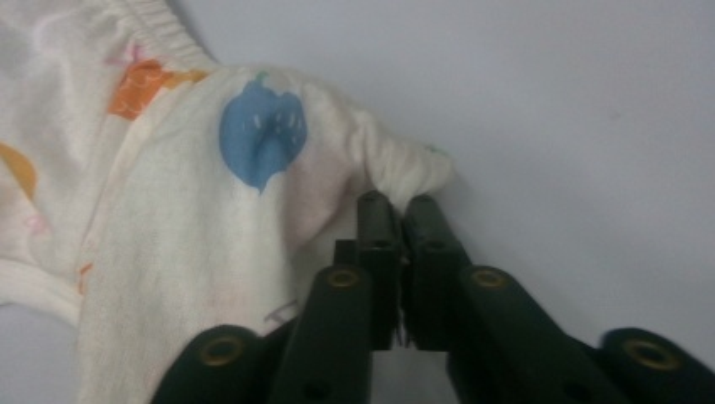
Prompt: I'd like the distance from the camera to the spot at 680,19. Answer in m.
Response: About 0.147 metres.

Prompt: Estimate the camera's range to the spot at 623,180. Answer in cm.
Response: About 12.1 centimetres.

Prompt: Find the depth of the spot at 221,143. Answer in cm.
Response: About 8.6 centimetres from the camera.

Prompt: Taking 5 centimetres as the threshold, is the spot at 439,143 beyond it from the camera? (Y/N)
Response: Y.

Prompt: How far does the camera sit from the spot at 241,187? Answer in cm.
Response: It's 8.4 centimetres away.

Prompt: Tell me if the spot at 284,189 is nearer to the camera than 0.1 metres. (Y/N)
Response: Y.

